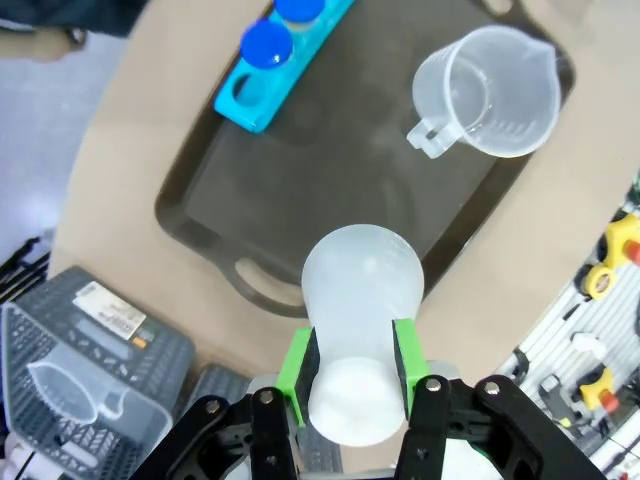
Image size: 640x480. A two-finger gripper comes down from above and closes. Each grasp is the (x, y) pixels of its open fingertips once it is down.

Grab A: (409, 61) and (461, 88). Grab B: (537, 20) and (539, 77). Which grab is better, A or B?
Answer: A

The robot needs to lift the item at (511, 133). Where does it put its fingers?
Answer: [[429, 45], [461, 60]]

